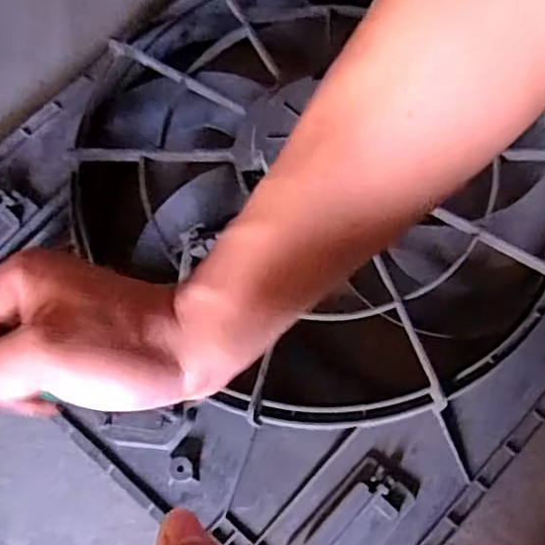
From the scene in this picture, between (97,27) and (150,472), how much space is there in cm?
48.0

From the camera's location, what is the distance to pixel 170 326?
281 mm

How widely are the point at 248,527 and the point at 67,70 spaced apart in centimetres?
51.4

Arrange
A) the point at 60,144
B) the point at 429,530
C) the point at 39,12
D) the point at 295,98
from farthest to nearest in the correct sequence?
the point at 39,12 → the point at 60,144 → the point at 295,98 → the point at 429,530

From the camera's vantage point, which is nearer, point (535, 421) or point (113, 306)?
point (113, 306)

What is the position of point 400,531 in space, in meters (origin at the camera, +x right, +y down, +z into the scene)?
(0.113, 0.230, 0.501)

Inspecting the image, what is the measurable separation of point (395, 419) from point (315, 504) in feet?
0.34

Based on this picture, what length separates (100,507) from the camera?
56.4 centimetres

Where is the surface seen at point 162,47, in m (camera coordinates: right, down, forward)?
(-0.109, -0.227, 0.692)

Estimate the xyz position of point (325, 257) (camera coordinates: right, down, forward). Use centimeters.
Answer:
(2.5, -0.5, 27.5)

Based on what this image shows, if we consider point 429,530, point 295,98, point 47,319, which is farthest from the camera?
point 295,98

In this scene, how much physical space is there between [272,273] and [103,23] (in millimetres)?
552

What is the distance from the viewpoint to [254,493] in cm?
52.4

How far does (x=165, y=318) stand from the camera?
0.924 feet

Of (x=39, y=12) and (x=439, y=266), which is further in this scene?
(x=39, y=12)

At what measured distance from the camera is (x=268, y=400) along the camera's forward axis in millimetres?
521

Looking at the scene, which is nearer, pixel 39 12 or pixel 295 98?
pixel 295 98

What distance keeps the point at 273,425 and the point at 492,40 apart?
383 millimetres

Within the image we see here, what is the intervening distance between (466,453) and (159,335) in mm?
349

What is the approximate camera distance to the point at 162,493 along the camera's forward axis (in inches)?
21.09

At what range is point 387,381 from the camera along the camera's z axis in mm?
535

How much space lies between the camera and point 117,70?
2.087 ft

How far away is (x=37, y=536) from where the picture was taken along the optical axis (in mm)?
556
